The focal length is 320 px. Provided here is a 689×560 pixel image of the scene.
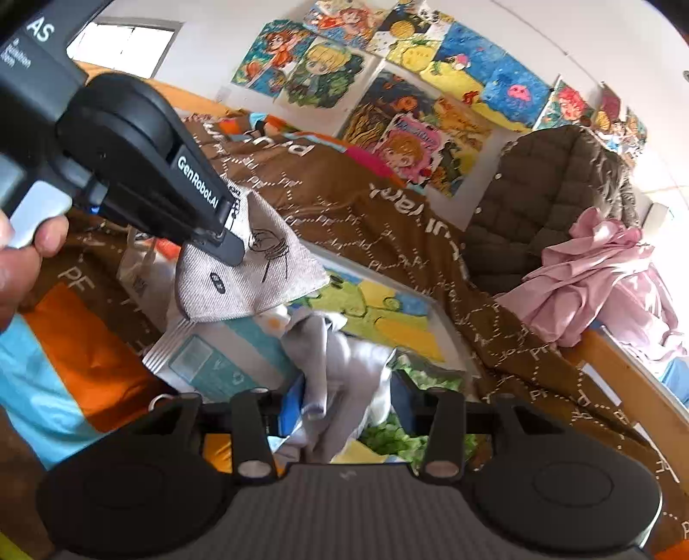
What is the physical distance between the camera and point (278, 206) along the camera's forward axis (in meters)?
0.642

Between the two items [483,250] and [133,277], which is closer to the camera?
[133,277]

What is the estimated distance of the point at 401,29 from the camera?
3.157 feet

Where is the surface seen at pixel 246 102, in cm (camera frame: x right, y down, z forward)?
(-44.0, -84.9, 113.4)

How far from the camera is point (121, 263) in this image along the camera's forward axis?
0.250 meters

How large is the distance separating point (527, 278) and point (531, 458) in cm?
67.0

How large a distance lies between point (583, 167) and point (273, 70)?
1.227m

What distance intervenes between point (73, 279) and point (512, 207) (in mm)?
1015

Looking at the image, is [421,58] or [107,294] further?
[421,58]

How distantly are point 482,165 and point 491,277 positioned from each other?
1.957 ft

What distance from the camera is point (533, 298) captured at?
0.570 m

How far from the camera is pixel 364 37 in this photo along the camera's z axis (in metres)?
0.993

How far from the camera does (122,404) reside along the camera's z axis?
0.166 metres

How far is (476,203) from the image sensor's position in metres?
1.209

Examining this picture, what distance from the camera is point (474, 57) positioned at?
0.979m

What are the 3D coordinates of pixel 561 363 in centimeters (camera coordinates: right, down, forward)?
(30.5, 9.1, 37.8)

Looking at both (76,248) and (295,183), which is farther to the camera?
(295,183)

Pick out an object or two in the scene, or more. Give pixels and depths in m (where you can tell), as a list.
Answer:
- pale grey cloth [336, 357]
- bed [387, 215]: 0.749 m
